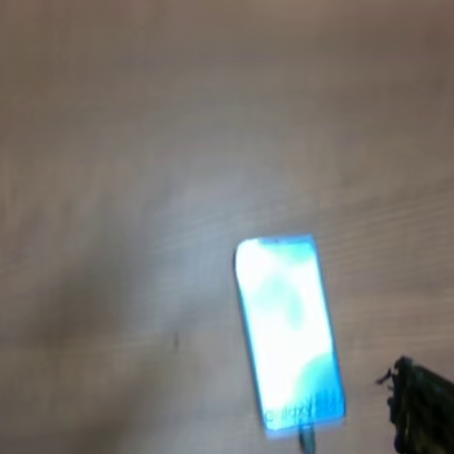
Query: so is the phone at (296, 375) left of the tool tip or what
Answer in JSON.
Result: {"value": false}
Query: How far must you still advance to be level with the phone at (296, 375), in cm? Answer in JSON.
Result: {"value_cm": 20.2}
